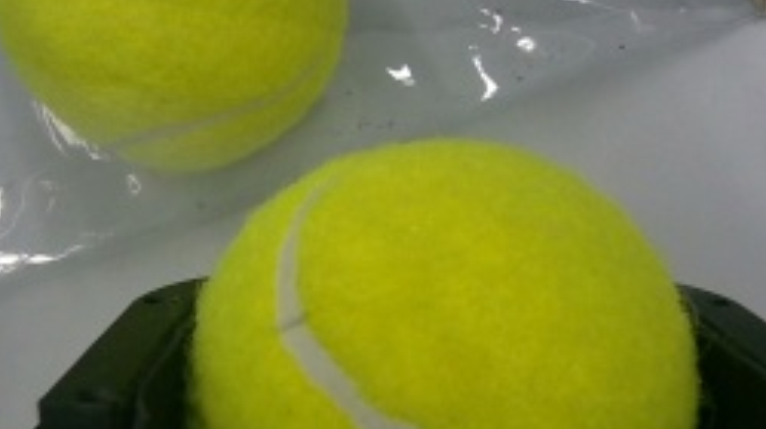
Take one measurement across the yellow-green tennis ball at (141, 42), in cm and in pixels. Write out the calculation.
Actual size ~ 5.8 cm
Edge pixels: (1, 42), (341, 42)
Size in the image = 341 - 1 = 340 px
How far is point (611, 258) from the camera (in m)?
0.07
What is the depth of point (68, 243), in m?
0.15
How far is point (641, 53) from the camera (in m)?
0.16
